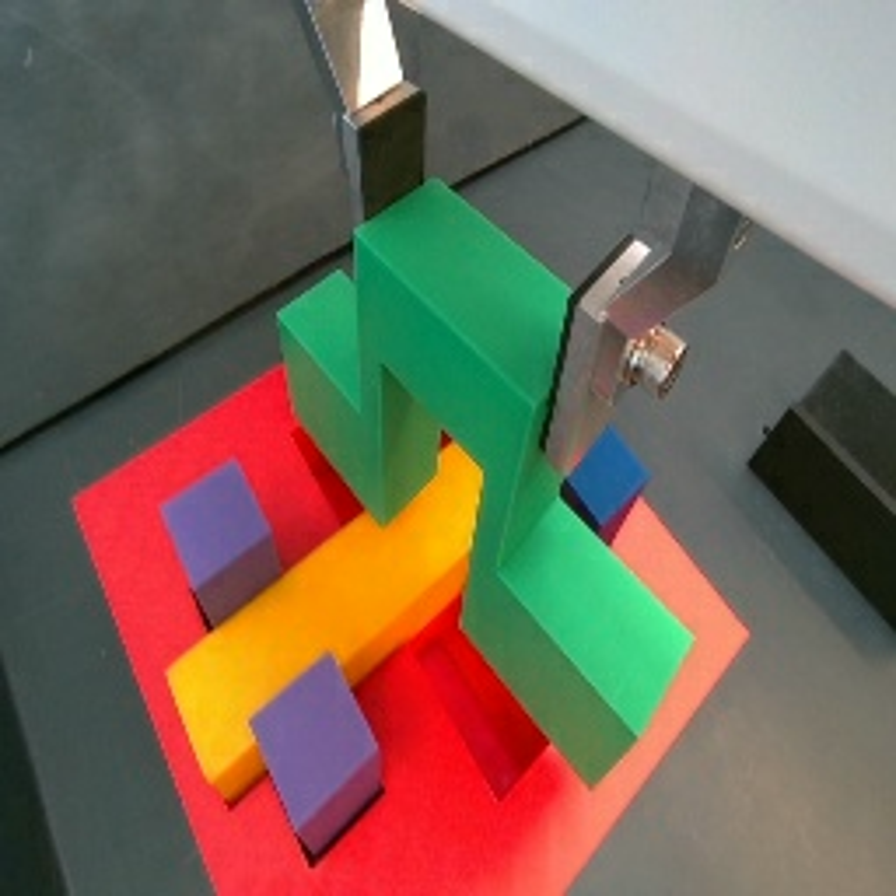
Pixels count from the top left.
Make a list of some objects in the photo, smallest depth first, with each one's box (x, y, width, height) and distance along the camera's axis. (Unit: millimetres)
purple block: [252, 654, 130, 204], 168 mm
purple block: [161, 458, 123, 168], 195 mm
red board: [77, 368, 669, 528], 212 mm
blue block: [564, 427, 84, 105], 220 mm
yellow block: [168, 444, 315, 358], 220 mm
black block: [749, 354, 147, 272], 316 mm

